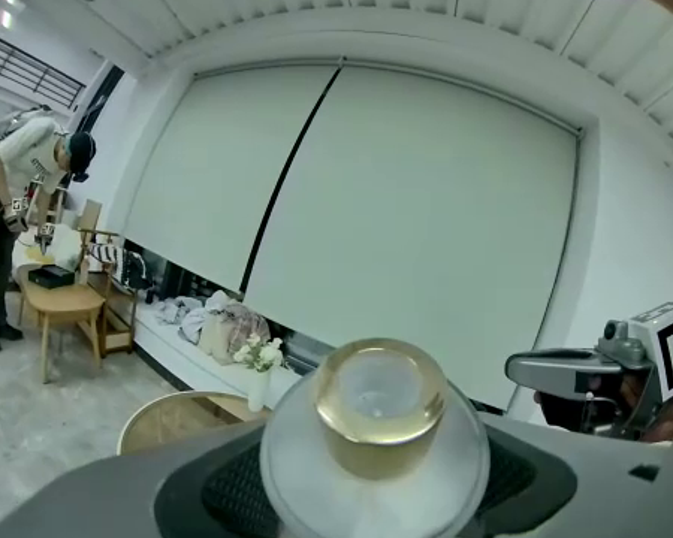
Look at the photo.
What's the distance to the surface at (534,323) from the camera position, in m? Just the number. 0.944
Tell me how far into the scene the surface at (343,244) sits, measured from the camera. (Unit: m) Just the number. 1.309
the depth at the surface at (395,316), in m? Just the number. 1.175
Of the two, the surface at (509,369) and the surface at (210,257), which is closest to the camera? surface at (509,369)
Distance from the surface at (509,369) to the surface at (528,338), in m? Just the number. 1.236
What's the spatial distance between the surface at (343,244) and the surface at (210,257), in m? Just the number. 0.971
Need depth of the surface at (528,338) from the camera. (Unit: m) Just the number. 0.943
